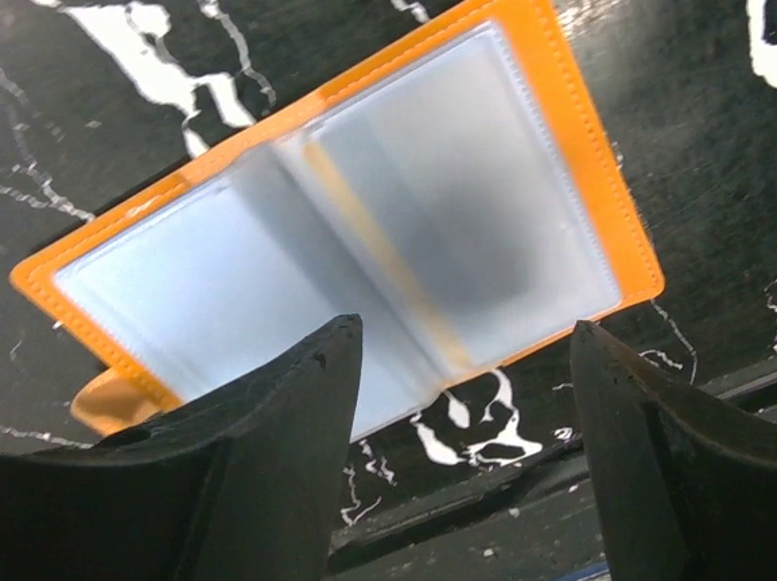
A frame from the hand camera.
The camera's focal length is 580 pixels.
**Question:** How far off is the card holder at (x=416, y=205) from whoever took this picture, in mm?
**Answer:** 155 mm

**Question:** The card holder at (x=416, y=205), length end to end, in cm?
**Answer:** 15.7 cm

